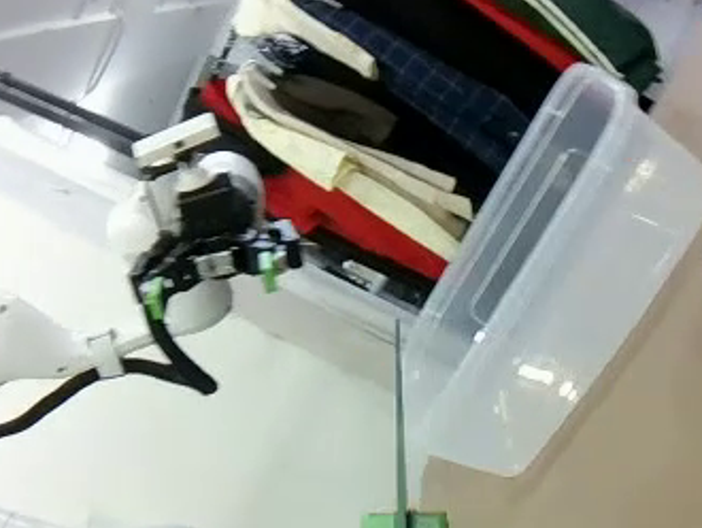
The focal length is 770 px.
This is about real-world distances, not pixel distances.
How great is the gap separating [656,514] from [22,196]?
1.728m

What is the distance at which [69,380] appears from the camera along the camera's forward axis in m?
0.848

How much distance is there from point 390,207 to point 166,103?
424.4 centimetres

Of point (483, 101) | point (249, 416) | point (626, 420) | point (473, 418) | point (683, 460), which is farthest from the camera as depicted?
point (249, 416)

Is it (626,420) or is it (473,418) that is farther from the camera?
(473,418)

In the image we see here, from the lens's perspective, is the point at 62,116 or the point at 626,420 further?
the point at 62,116

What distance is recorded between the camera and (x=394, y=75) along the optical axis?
1635mm

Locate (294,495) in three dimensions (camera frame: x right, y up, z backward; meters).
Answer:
(-0.148, -0.586, -1.901)

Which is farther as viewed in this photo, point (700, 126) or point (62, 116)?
point (62, 116)

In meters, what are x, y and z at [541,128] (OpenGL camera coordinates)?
(0.163, 0.119, -0.645)

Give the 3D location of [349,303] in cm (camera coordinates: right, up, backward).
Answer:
(-0.3, -10.7, -210.3)

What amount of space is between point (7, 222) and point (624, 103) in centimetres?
162.1

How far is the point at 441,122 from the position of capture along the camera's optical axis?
168.6 centimetres

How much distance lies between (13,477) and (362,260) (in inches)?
45.80

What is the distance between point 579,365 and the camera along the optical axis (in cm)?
53.5

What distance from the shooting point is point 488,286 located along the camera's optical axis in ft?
2.286

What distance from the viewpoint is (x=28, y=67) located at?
322.8 centimetres

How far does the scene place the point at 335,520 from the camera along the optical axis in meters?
1.910

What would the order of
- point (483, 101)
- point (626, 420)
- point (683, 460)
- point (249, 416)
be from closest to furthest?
point (683, 460) → point (626, 420) → point (483, 101) → point (249, 416)

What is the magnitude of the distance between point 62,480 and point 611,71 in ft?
5.575

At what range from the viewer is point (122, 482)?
1925 mm

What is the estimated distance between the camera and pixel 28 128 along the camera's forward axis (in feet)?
6.760

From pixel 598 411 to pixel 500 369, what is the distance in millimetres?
80
